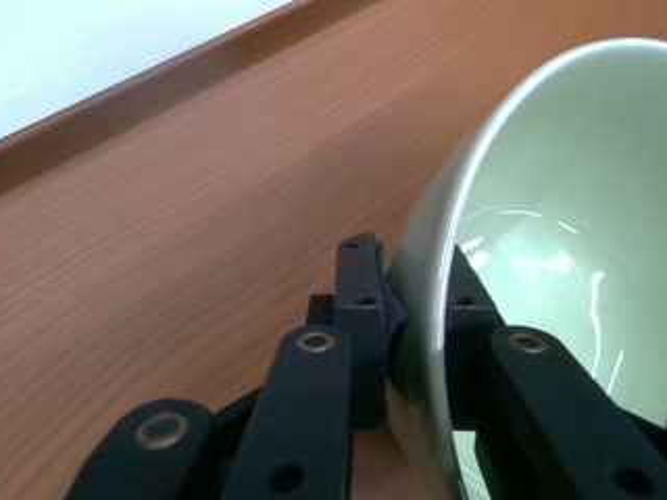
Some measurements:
Input: I need to know if the bowl near column 640, row 209 is closer than 71 millimeters to the camera. Write 1 for yes and 0 for no.
Output: 0
Input: Which has the lower depth value, the surface at column 501, row 457 or the surface at column 253, row 282?
Output: The surface at column 501, row 457
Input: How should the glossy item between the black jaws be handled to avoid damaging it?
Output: Grip it gently and don't drop it.
Input: Depth reading at the surface at column 184, row 55?
Output: 137 millimeters
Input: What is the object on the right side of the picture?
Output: A pale green bowl
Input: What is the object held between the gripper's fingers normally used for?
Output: It is normally used for holding or serving food.
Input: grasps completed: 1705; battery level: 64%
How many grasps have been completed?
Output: 1705 grasps have been completed.
